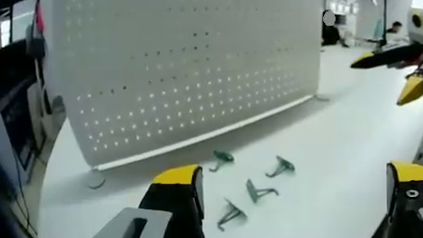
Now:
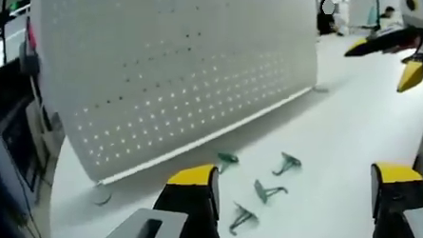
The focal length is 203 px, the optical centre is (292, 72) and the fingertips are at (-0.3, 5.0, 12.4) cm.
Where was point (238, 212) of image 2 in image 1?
[228, 208]
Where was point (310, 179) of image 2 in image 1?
[304, 183]
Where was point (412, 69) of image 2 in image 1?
[413, 83]
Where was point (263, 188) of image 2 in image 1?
[255, 189]
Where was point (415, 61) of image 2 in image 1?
[417, 76]
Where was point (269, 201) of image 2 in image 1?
[259, 201]
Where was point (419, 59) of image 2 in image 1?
[421, 74]
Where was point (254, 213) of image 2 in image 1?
[243, 211]
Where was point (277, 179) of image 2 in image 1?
[269, 181]
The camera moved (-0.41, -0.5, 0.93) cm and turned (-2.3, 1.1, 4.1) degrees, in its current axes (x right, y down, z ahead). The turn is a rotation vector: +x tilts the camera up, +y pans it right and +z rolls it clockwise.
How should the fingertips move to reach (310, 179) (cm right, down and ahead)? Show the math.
In image 1: (304, 183)
Lens distortion: too large to triangulate
Estimated depth ≈ 29.8 cm
Right of the camera ≈ 3.0 cm
Down from the camera ≈ 17.4 cm
Offset = (right, down, depth) − fingertips = (3.0, 17.4, 29.8) − (-0.3, 5.0, 12.4) = (3.3, 12.4, 17.4) cm
Between the fingers? no
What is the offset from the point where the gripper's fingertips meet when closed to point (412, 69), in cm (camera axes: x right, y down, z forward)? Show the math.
In image 1: (413, 83)
Lens distortion: too large to triangulate
Estimated depth ≈ 22.5 cm
Right of the camera ≈ 15.2 cm
Down from the camera ≈ -0.5 cm
Offset = (right, down, depth) − fingertips = (15.2, -0.5, 22.5) − (-0.3, 5.0, 12.4) = (15.5, -5.5, 10.1) cm
Between the fingers? no
